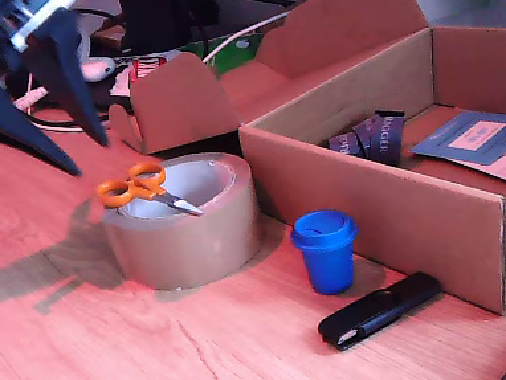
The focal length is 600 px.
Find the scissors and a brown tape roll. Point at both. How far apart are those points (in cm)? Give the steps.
Scissors: pixel (137, 187), depth ≈ 41.9 cm
Brown tape roll: pixel (183, 237), depth ≈ 37.7 cm
Gap in the image plane ≈ 5.1 cm
Depth gap = 41.9 - 37.7 = 4.2 cm
Distance = √(gap in the image plane² + depth gap²) = √(5.1² + 4.2²) = 6.6 cm
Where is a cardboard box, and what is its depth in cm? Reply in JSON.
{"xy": [390, 201], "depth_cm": 32.8}
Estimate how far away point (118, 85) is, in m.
0.741
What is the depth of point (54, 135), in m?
0.736
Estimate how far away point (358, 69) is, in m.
0.462
